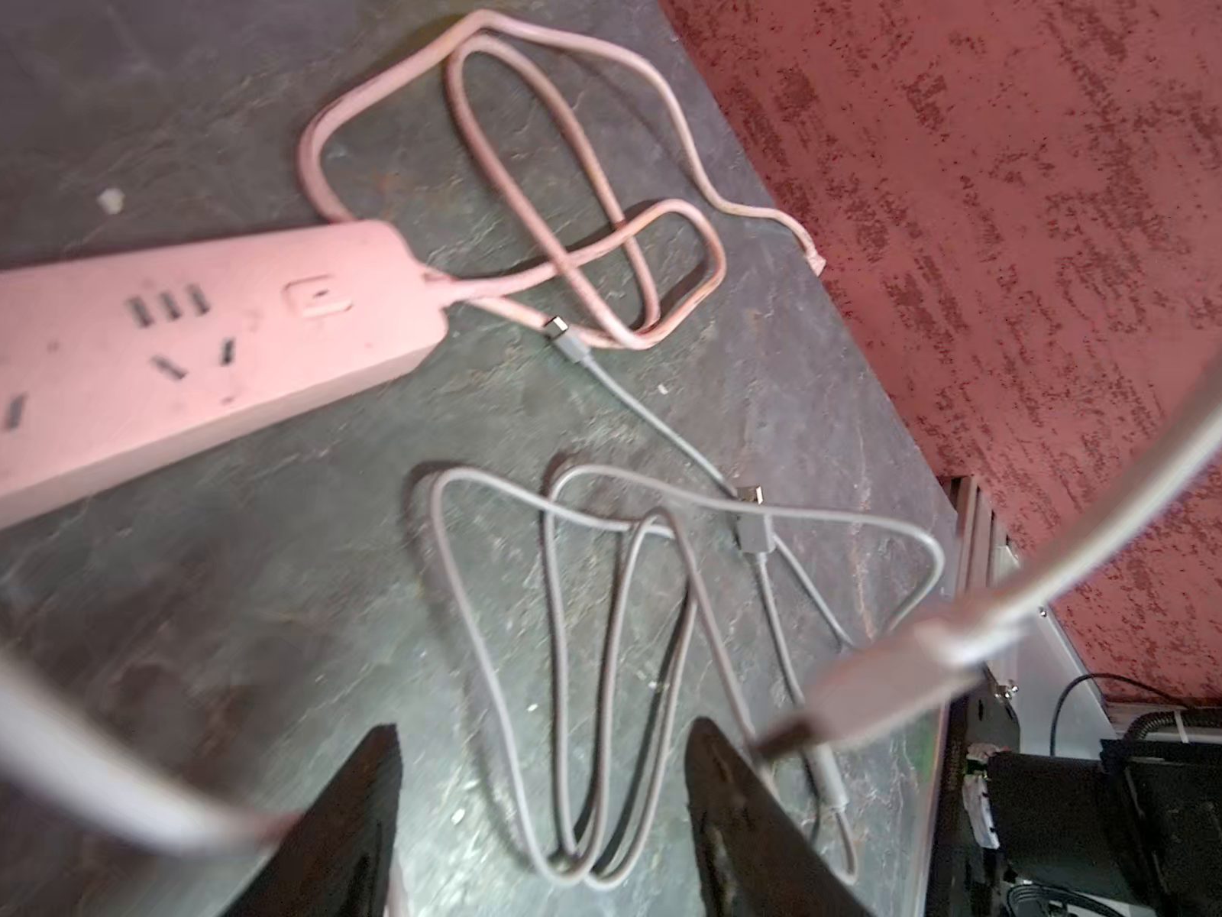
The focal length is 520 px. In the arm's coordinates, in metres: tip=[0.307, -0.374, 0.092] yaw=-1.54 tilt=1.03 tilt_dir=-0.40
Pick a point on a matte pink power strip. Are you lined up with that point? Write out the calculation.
Matte pink power strip: pixel (5, 390)
Where the gripper would land if lowered straight down: (396, 731)
Gap right in the picture ≈ -0.100 m
Gap up in the picture ≈ 0.062 m
Picture right, in the arm's axes = (cos(yaw), sin(yaw)) = (cos(-1.54), sin(-1.54)) = (0.031, -1.000)
Picture up, in the arm's axes = (-sin(yaw), cos(yaw)) = (1.000, 0.031)
Move = gap right * picture right + gap up * picture up = -0.100 * (0.031, -1.000) + 0.062 * (1.000, 0.031) = (0.059, 0.102) m
Target = tip + move = (0.307, -0.374) + (0.059, 0.102) = (0.366, -0.272) m
Length of the move = sqrt(0.059^2 + 0.102^2) = 0.118 m
Lined up (within 0.02 m)? 0.118 >= 0.02, so no
